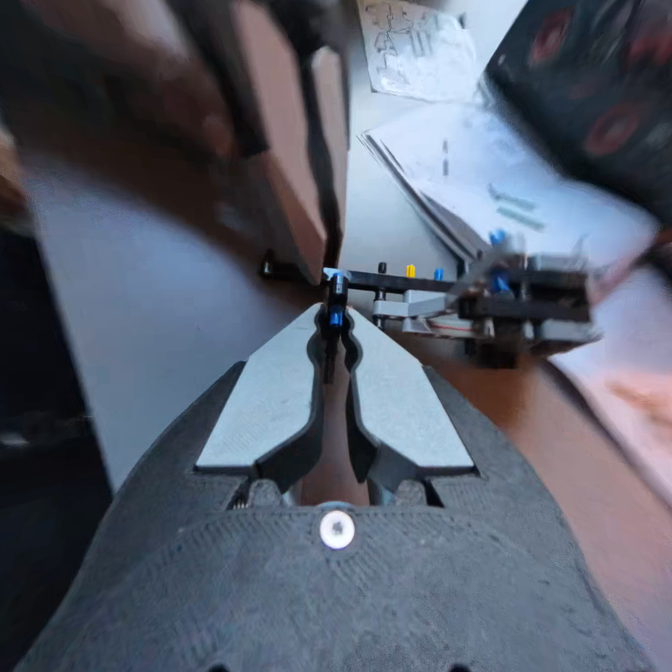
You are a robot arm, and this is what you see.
**Please report the distance between the lens and point (301,230). Say it as you would aloud.**
Five inches.

**Which of these two is further from the camera: point (620,262), point (210,337)?**
Point (620,262).

**Which is closest to the camera between point (379,41) and point (443,478)?**
Point (443,478).

**In this picture, how far from the camera is point (632,339)? Say it as you would aloud.**
Eight inches.

**Distance of point (296,36) from camera < 2.3 inches? (yes/no)**
No.

